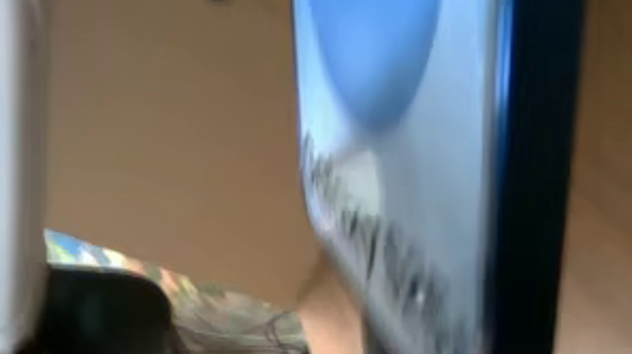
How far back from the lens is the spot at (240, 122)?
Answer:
88.2 cm
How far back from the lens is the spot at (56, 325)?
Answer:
33.0 cm
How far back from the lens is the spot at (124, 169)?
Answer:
87.7 cm
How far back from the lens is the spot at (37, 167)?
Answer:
28.8 cm
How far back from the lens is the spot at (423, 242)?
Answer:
7.4 cm
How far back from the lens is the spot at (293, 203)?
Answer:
93.4 cm
